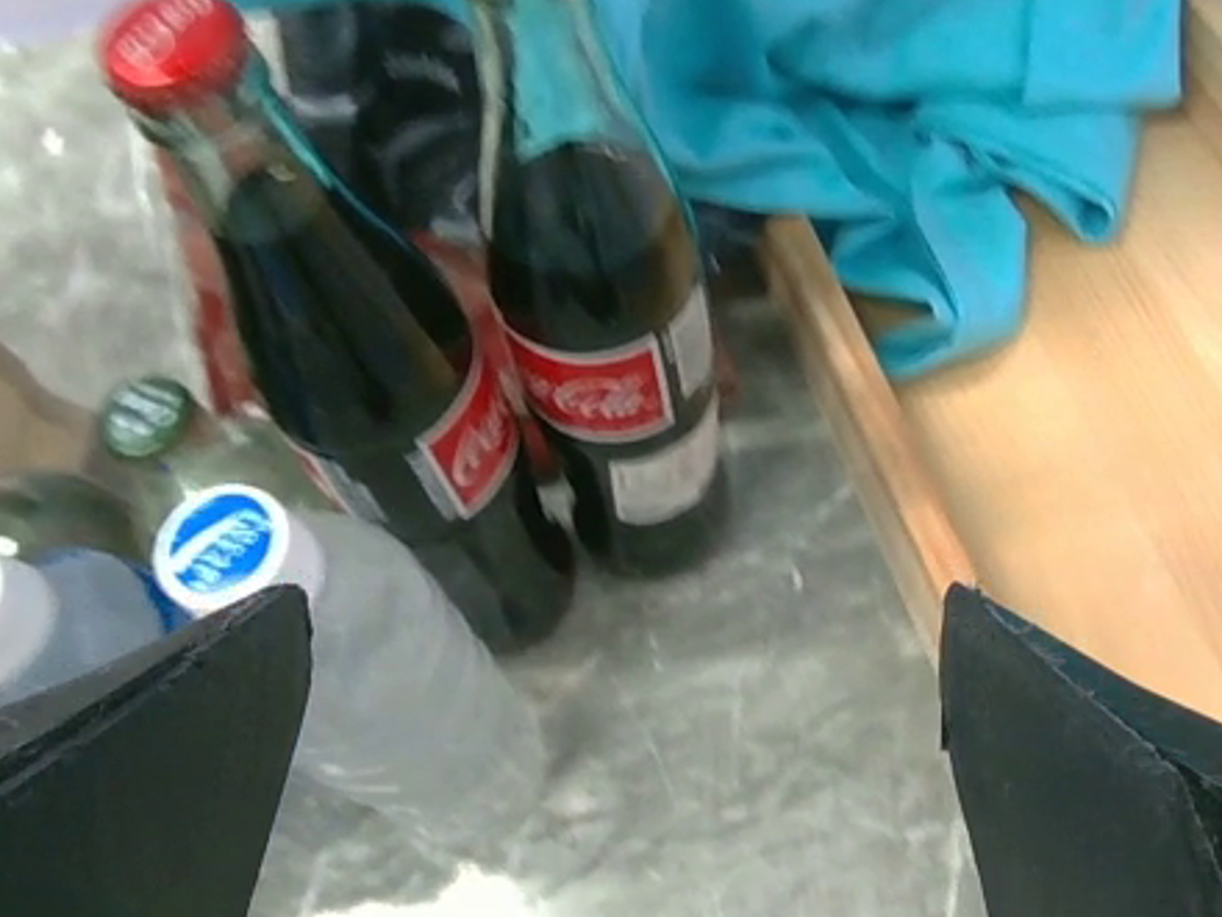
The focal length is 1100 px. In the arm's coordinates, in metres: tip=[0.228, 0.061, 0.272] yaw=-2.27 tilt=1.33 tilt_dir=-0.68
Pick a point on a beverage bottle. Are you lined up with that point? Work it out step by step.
Beverage bottle: pixel (4, 626)
Where the gripper would land if it went straight down: (730, 859)
Error right in the picture ≈ -0.149 m
Error up in the picture ≈ 0.026 m
Picture right, in the arm's axes = (cos(yaw), sin(yaw)) = (cos(-2.27), sin(-2.27)) = (-0.644, -0.765)
Picture up, in the arm's axes = (-sin(yaw), cos(yaw)) = (0.765, -0.644)
Move = error right · picture right + error up · picture up = -0.149 · (-0.644, -0.765) + 0.026 · (0.765, -0.644) = (0.116, 0.097) m
New position = tip + move = (0.228, 0.061) + (0.116, 0.097) = (0.344, 0.158) m
Distance to move = √(0.116² + 0.097²) = 0.151 m
Lined up (within 0.02 m)? 0.151 ≥ 0.02, so no
